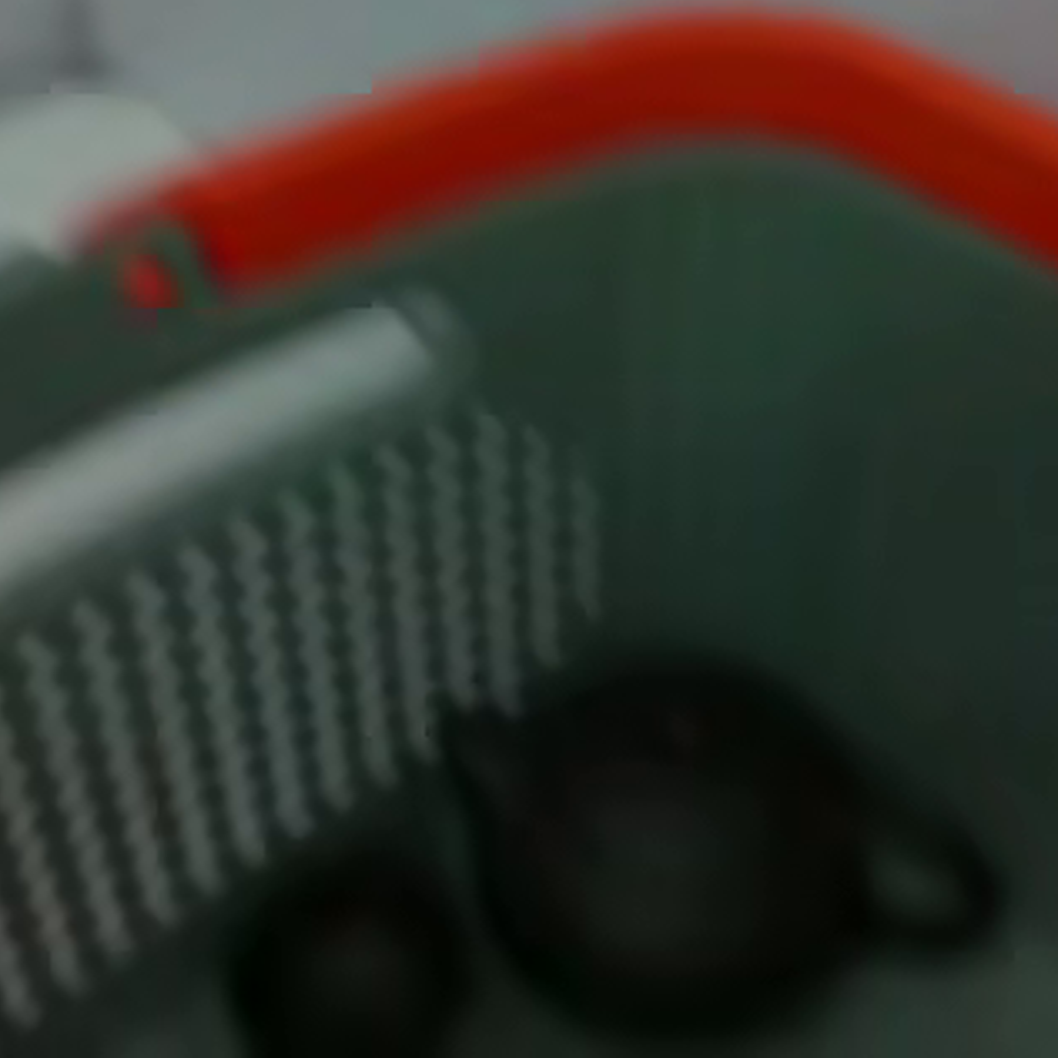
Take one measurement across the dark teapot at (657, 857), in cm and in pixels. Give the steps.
True span: about 8.1 cm
Edges: (491, 907), (876, 793)
Apparent span = sqrt((876 - 491)^2 + (907 - 793)^2) = 402 px
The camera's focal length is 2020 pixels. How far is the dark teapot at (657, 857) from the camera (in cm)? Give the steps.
Distance = focal length * true span / apparent span = 2020 * 8.1 / 402 = 40.7 cm
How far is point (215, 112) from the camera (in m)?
0.638
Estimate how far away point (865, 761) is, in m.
0.437
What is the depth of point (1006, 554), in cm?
37.3
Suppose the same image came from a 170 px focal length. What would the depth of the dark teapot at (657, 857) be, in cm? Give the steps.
Distance = focal length * true span / apparent span = 170 * 8.1 / 402 = 3.4 cm
